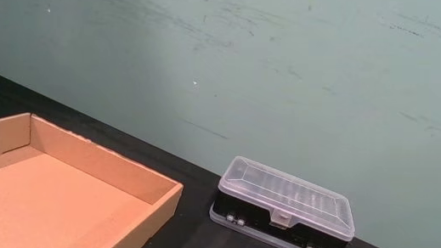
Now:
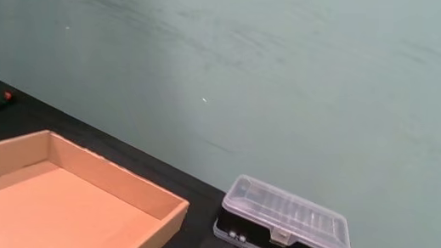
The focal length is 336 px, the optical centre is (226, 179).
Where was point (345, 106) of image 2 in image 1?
[341, 85]
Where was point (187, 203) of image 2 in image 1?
[181, 186]
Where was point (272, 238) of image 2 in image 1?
[272, 220]
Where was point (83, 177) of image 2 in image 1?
[69, 162]
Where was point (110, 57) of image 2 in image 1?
[95, 41]
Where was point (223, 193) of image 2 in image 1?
[218, 176]
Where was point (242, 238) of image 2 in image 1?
[240, 221]
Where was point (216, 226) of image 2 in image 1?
[212, 209]
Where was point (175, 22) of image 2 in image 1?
[162, 1]
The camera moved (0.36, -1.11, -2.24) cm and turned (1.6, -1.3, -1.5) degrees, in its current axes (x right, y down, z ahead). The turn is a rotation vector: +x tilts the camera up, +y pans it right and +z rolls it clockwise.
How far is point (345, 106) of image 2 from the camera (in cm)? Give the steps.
In image 1: (341, 85)
Lens distortion: small
With the camera's turn undone = (341, 85) rotated by (-1.6, 1.3, 1.5) degrees = (351, 97)
Parallax in y = 97 - 106 = -9 px, too small to triangulate
Depth by eye ≈ 64.5 cm
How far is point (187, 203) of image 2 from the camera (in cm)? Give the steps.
In image 1: (181, 186)
Lens distortion: small
With the camera's turn undone = (181, 186) rotated by (-1.6, 1.3, 1.5) degrees = (188, 194)
Parallax in y = 194 - 203 = -9 px, too small to triangulate
Depth by eye ≈ 37.0 cm
